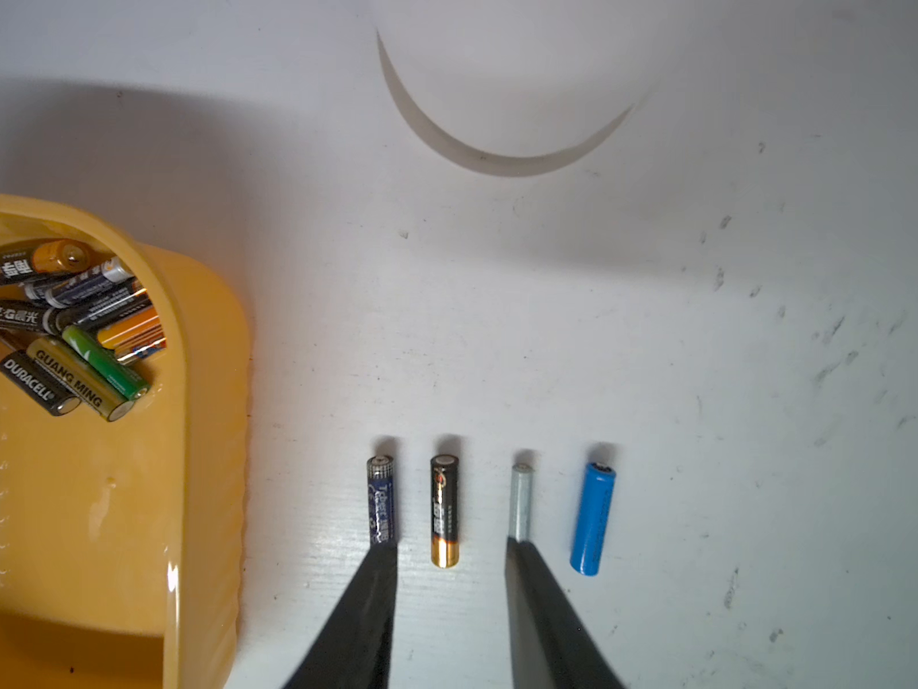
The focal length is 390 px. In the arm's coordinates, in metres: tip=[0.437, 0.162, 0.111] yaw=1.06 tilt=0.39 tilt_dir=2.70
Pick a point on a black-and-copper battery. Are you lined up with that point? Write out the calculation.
Black-and-copper battery: pixel (444, 463)
Going straight down, the gripper lands at: (453, 434)
Offset right in the image ≈ -0.004 m
Offset up in the image ≈ -0.011 m
Image right, in the arm's axes = (cos(yaw), sin(yaw)) = (cos(1.06), sin(1.06)) = (0.489, 0.872)
Image up, in the arm's axes = (-sin(yaw), cos(yaw)) = (-0.872, 0.489)
Move = offset right × image right + offset up × image up = -0.004 × (0.489, 0.872) + (-0.011) × (-0.872, 0.489) = (0.008, -0.009) m
New position = tip + move = (0.437, 0.162) + (0.008, -0.009) = (0.445, 0.153) m
Length of the move = √(0.008² + (-0.009)²) = 0.012 m
Lined up (within 0.02 m)? 0.012 < 0.02, so yes
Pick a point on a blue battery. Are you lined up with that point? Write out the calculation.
Blue battery: pixel (597, 491)
Going straight down, the gripper lands at: (453, 434)
Offset right in the image ≈ 0.069 m
Offset up in the image ≈ -0.021 m
Image right, in the arm's axes = (cos(yaw), sin(yaw)) = (cos(1.06), sin(1.06)) = (0.489, 0.872)
Image up, in the arm's axes = (-sin(yaw), cos(yaw)) = (-0.872, 0.489)
Move = offset right × image right + offset up × image up = 0.069 × (0.489, 0.872) + (-0.021) × (-0.872, 0.489) = (0.052, 0.050) m
New position = tip + move = (0.437, 0.162) + (0.052, 0.050) = (0.489, 0.212) m
Length of the move = √(0.052² + 0.050²) = 0.072 m
Lined up (within 0.02 m)? 0.072 ≥ 0.02, so no
